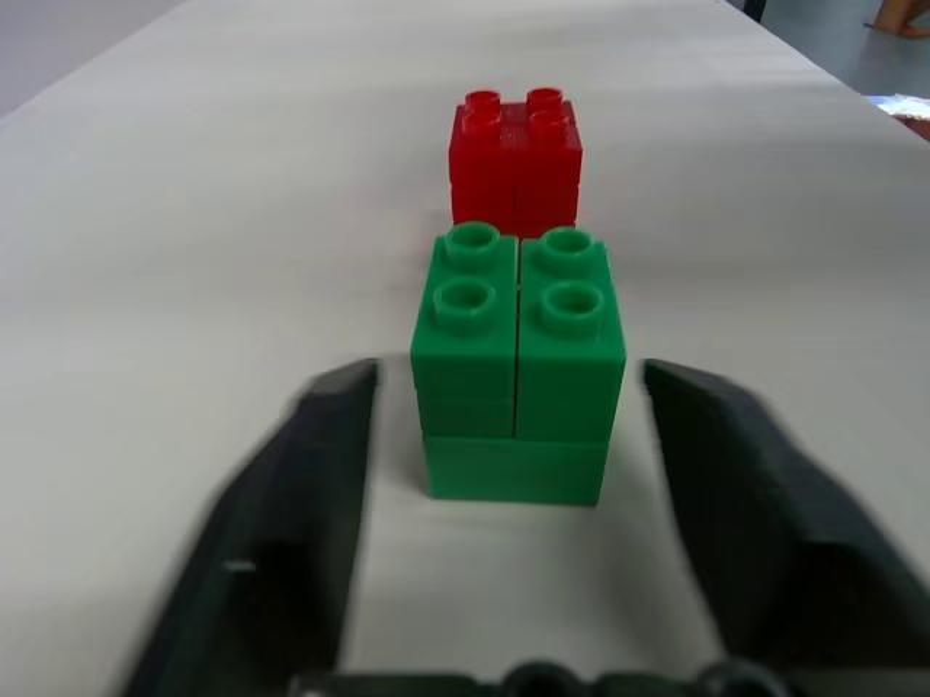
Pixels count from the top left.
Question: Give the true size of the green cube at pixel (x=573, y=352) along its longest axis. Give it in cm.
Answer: 3.8

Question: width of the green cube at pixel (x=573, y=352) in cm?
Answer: 1.6

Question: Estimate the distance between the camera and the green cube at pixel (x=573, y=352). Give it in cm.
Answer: 8.6

